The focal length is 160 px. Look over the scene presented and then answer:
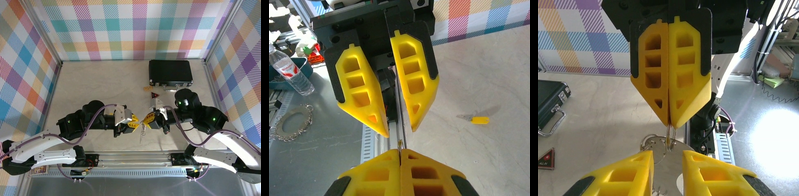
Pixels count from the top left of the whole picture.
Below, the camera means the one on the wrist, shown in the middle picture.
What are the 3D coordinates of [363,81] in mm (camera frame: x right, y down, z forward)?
(-24, -12, 112)

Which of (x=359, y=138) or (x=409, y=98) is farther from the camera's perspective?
(x=359, y=138)

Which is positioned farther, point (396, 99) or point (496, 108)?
point (396, 99)

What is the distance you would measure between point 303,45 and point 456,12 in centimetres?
79.9

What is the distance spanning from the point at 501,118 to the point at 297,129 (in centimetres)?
65.9

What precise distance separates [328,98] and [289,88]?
213 mm

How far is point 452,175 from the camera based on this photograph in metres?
0.063

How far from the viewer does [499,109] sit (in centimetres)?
46.4

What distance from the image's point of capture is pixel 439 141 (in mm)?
444

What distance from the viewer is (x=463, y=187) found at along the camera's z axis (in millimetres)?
56

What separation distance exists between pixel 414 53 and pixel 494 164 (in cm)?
39.8

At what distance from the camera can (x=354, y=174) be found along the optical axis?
0.065 metres

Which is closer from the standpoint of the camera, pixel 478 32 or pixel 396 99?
pixel 396 99

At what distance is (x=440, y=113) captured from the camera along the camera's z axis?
0.498m

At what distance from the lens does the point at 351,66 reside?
0.373 feet

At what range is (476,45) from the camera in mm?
662

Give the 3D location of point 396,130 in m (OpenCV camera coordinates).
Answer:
(-0.002, 0.097, 0.492)

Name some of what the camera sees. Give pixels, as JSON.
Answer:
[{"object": "clear plastic water bottle", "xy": [289, 73]}]
